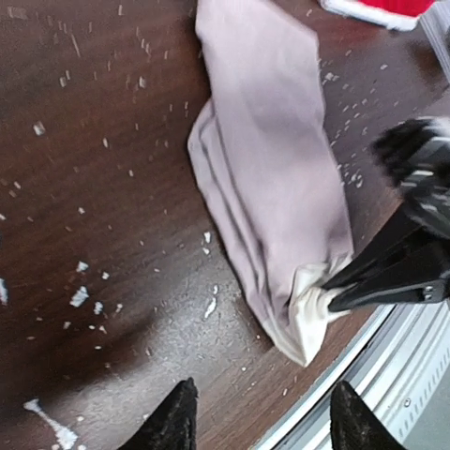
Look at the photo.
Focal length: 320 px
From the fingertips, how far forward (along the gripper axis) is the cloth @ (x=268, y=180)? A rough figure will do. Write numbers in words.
Eleven centimetres
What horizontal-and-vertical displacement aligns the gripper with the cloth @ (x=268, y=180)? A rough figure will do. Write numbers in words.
Zero centimetres right / four centimetres up
